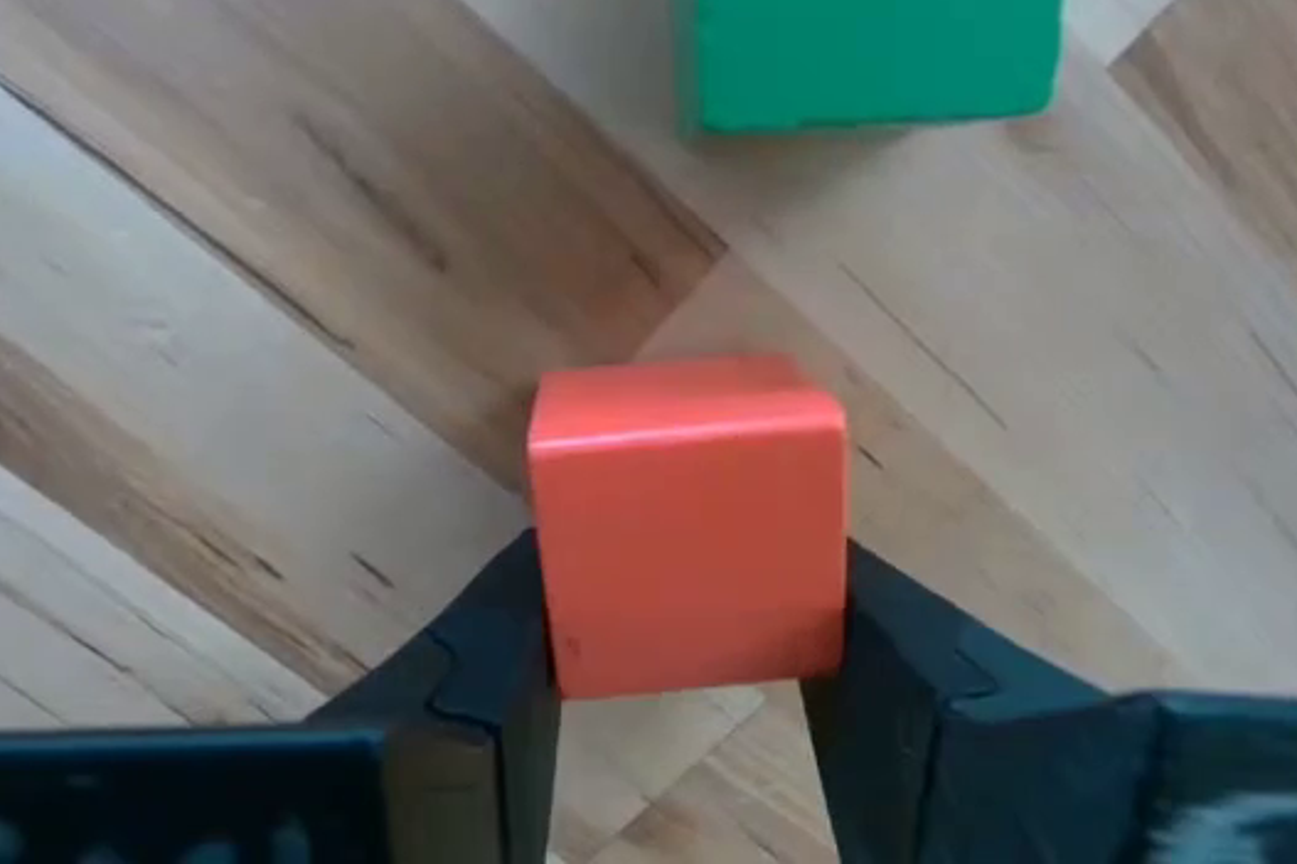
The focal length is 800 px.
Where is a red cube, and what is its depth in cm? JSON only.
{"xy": [690, 520], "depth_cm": 7.8}
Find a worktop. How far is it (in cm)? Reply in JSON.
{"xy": [163, 348], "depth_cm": 10.4}
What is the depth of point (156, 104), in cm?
9.5
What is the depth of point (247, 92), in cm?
9.4
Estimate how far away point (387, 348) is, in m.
0.103
